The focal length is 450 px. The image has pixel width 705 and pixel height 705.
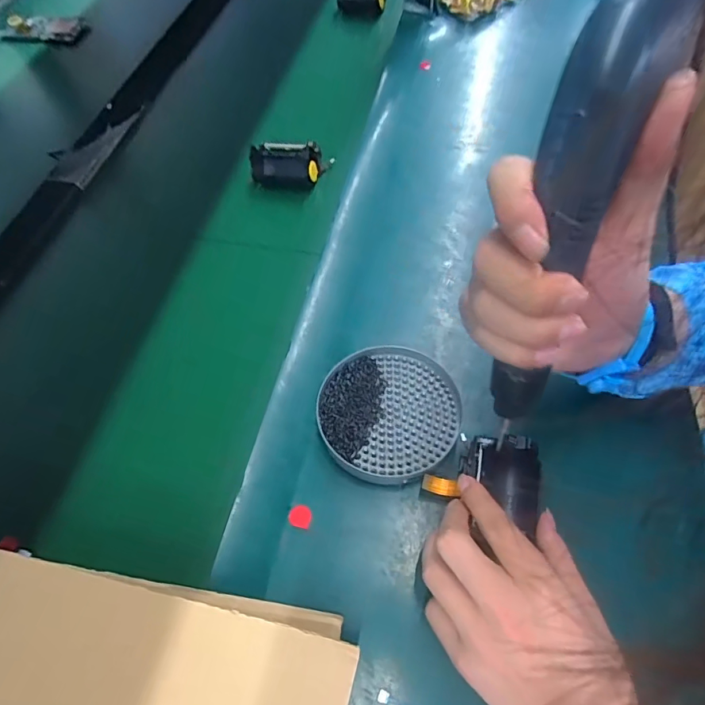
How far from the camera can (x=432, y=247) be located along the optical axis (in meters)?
0.479

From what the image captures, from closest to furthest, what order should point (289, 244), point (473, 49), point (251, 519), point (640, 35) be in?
point (640, 35)
point (251, 519)
point (289, 244)
point (473, 49)

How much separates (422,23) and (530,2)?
0.199m

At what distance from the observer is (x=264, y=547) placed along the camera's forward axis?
316mm

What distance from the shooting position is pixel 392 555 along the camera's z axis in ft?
1.011

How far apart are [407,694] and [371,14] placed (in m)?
0.903

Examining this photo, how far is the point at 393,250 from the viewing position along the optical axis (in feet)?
1.558

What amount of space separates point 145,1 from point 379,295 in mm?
1242

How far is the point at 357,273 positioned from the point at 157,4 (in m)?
1.233

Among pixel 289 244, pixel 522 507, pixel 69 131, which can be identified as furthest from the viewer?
pixel 69 131

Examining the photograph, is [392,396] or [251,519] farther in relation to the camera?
[392,396]

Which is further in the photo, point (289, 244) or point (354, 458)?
point (289, 244)

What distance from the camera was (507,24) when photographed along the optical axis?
733 mm

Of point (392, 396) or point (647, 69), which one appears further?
point (392, 396)

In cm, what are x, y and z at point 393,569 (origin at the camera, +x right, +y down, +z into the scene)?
(3.0, 15.5, 30.3)

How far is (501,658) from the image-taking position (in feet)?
0.742

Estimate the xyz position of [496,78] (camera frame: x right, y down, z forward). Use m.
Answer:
(0.195, -0.358, 0.643)

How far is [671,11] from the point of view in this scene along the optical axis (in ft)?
0.607

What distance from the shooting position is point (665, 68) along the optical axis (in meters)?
0.200

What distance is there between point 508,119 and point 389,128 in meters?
0.154

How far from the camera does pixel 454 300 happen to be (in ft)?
1.439

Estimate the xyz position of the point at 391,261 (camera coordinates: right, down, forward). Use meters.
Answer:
(0.041, -0.088, 0.467)

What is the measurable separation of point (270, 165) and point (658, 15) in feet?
1.446
